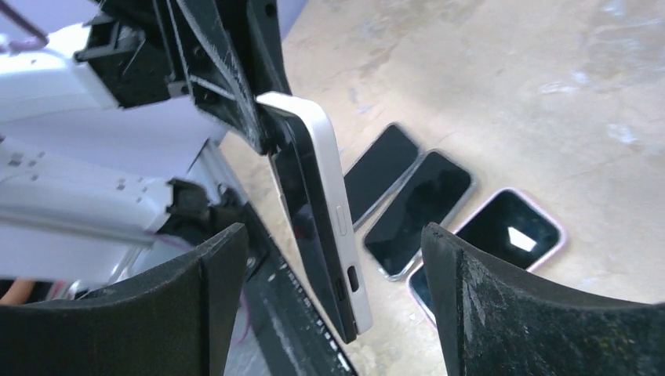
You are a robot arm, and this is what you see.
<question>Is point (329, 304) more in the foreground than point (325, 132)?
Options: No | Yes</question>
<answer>No</answer>
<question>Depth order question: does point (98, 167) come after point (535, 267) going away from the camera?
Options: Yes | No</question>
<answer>Yes</answer>
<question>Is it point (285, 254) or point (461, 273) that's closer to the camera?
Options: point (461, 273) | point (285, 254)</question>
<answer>point (461, 273)</answer>
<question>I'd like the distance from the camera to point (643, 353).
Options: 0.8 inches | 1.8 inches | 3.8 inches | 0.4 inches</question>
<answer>1.8 inches</answer>
